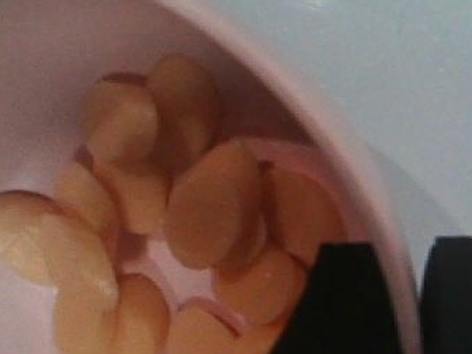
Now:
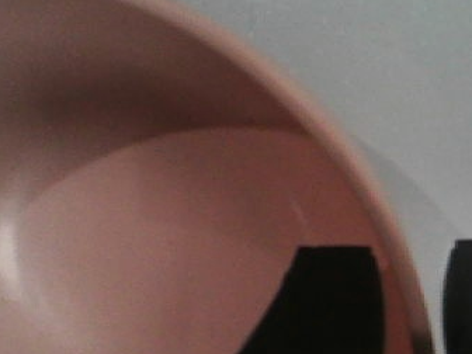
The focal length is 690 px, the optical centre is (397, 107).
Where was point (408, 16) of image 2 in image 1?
out of view
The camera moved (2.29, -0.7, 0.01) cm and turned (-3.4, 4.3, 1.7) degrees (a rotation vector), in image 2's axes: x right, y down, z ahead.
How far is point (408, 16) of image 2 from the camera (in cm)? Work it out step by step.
Same point in image 1: out of view, so can't triangulate
Depth: about 16.3 cm
